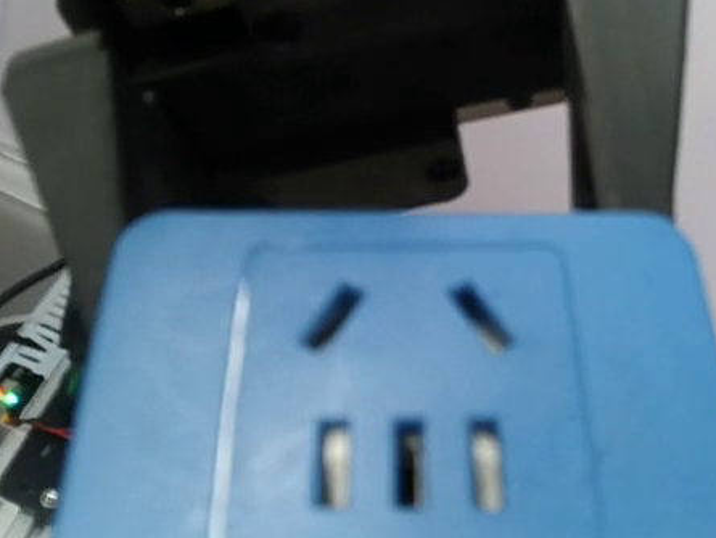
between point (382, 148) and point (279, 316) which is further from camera Point (382, 148) is more distant.
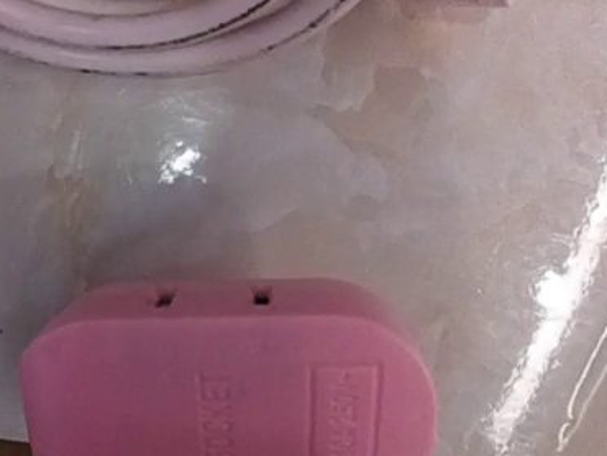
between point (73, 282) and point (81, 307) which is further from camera Point (73, 282) is more distant.
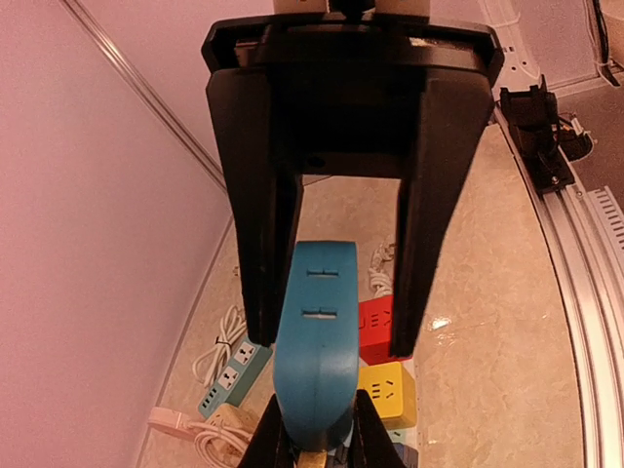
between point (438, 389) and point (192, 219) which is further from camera Point (192, 219) is more distant.
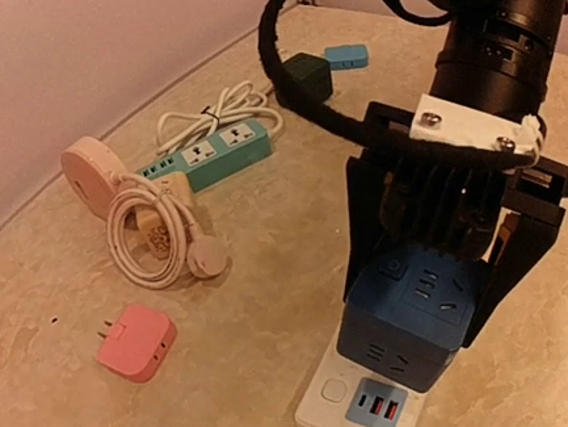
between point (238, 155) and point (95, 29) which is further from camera Point (95, 29) is more distant.
